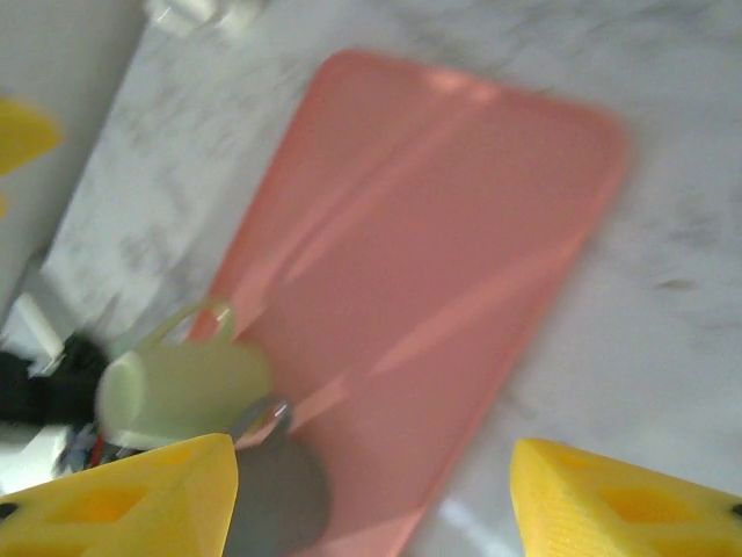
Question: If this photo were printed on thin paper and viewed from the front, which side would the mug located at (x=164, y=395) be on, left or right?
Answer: left

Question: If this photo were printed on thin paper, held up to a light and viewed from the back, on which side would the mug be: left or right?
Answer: right

